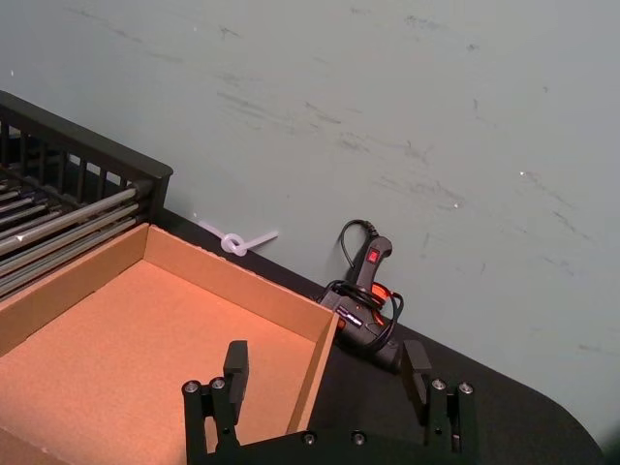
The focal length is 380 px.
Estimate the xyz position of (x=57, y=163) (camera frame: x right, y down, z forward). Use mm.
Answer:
(-298, -88, 443)

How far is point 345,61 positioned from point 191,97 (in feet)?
0.57

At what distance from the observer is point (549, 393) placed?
412 mm

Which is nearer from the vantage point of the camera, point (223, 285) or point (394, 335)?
point (223, 285)

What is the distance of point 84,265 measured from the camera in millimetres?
289

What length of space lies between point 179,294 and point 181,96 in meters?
0.22

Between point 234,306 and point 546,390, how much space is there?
1.143 ft

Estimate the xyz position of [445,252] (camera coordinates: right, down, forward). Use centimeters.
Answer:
(13.6, 1.4, 39.1)

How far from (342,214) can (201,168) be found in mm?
173

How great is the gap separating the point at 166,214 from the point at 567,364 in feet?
1.57

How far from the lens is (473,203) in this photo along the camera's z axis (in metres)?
0.37

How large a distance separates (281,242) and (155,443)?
251mm

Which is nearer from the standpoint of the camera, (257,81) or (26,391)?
(26,391)

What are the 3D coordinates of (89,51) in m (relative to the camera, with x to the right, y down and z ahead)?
(-0.257, -0.215, 0.435)

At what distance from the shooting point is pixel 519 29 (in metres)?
0.31

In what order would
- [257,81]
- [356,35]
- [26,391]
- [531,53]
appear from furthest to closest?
[257,81]
[356,35]
[531,53]
[26,391]

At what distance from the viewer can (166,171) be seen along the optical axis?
0.36 m

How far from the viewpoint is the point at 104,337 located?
0.925 feet

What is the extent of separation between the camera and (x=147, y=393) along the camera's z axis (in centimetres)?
25.6

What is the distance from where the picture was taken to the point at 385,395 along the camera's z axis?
1.087 feet

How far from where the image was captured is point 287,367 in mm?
320

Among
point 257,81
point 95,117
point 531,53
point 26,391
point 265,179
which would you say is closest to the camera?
point 26,391

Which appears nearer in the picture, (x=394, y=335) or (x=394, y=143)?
(x=394, y=143)
